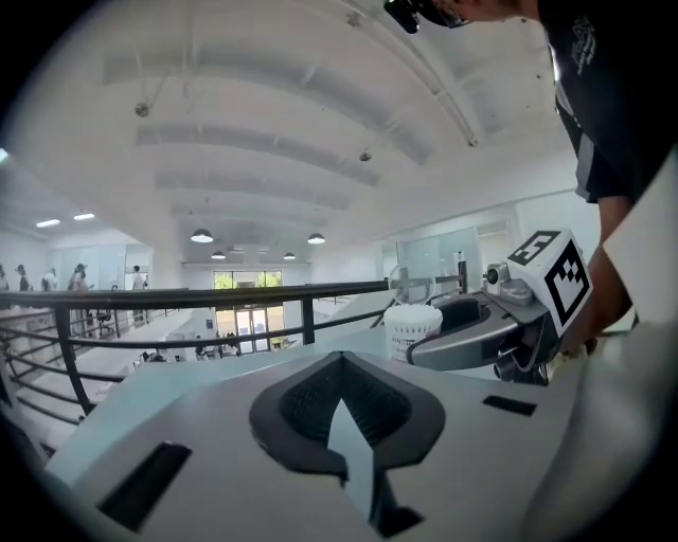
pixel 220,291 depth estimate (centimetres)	61
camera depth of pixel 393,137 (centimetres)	242
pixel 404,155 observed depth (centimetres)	291
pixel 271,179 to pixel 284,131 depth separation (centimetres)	120
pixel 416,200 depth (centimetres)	337
